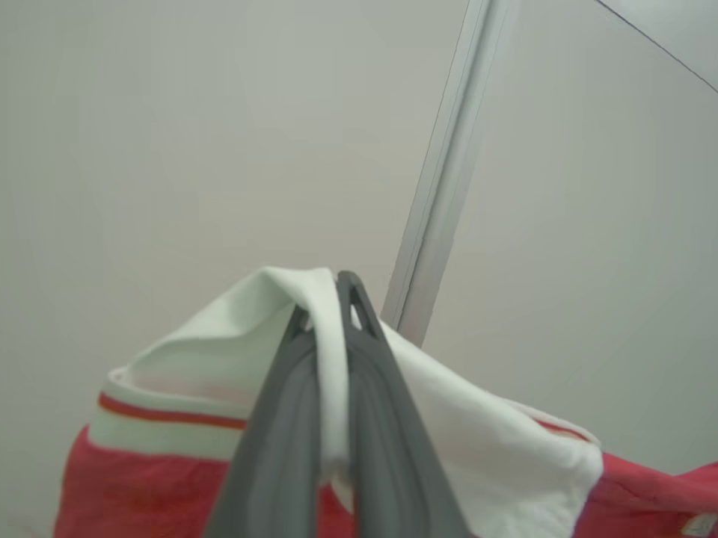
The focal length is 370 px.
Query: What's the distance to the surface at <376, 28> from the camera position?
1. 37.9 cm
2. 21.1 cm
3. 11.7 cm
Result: 1. 37.9 cm
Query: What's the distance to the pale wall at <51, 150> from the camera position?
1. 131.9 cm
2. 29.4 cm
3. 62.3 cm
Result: 2. 29.4 cm
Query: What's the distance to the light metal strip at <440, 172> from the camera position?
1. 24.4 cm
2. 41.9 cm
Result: 2. 41.9 cm
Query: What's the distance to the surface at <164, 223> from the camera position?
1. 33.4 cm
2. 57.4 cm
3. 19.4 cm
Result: 1. 33.4 cm
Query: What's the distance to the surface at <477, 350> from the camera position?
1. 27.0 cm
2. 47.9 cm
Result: 2. 47.9 cm
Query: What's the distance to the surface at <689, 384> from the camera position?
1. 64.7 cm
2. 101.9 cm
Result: 1. 64.7 cm
